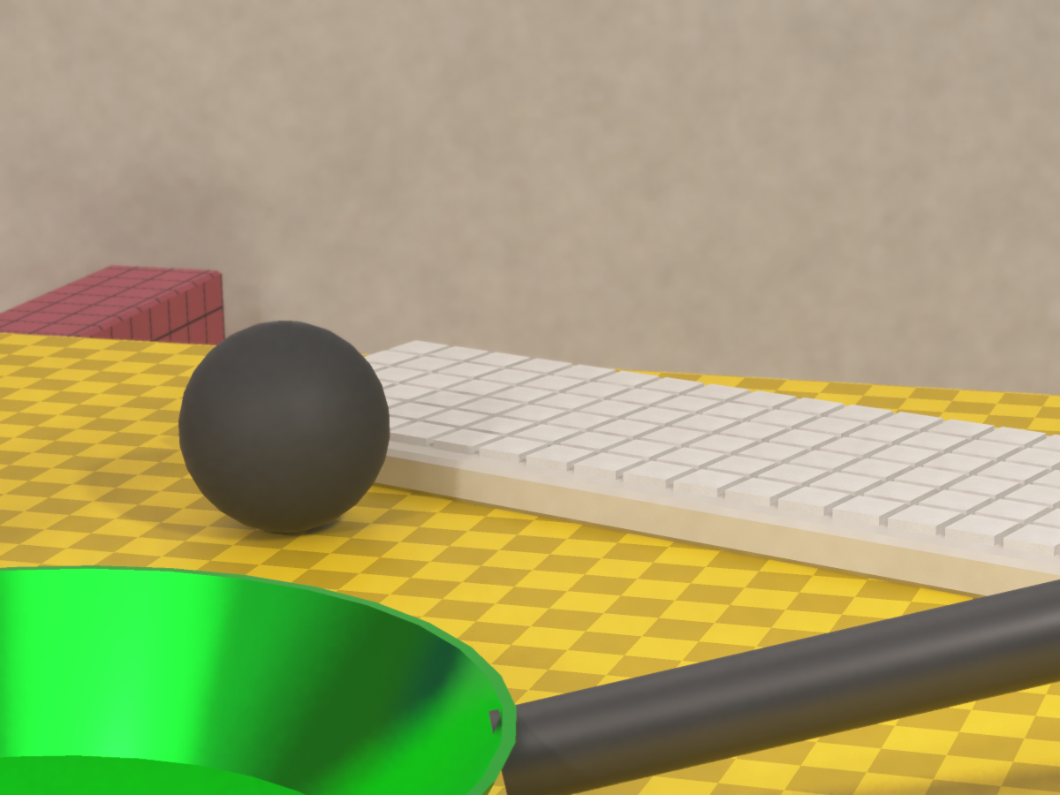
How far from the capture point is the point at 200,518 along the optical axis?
927 mm

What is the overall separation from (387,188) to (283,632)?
2.32 m

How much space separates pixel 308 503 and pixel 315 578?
1.20 inches

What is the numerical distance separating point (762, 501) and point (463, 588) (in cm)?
9.8

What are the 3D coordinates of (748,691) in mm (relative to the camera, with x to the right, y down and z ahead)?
(47, 63, 619)

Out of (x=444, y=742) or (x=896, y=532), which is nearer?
(x=444, y=742)

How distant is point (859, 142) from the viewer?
3011mm

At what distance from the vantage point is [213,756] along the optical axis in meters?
0.71

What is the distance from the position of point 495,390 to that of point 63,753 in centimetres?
32.8

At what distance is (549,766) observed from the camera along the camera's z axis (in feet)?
2.02

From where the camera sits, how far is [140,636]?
72.2 cm

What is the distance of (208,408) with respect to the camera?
88.2 centimetres

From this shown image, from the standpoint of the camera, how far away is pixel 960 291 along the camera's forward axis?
3.05 m

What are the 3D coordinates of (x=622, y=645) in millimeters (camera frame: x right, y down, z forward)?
(26, 69, 799)

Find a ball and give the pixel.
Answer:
(283,426)

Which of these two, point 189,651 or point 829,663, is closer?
point 829,663

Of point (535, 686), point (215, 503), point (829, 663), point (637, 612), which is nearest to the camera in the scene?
point (829, 663)

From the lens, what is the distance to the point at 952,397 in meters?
1.06
